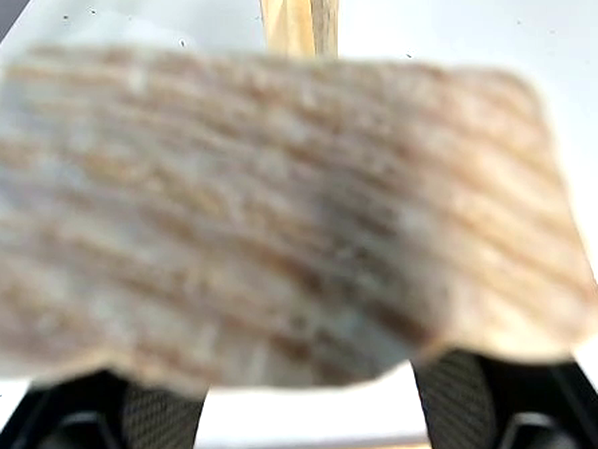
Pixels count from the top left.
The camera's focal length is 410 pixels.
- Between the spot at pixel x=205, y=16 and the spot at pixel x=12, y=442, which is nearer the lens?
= spot at pixel x=12, y=442
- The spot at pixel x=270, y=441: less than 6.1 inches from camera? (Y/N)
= N
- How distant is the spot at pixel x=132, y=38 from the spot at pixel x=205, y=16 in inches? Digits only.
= 2.6
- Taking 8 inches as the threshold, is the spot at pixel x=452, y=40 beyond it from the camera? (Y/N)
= Y
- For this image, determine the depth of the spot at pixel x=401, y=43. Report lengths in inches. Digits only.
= 14.4
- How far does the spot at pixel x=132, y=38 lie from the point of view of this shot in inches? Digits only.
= 13.5
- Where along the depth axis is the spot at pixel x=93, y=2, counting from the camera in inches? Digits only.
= 14.1
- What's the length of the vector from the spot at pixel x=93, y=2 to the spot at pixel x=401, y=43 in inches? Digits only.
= 10.8
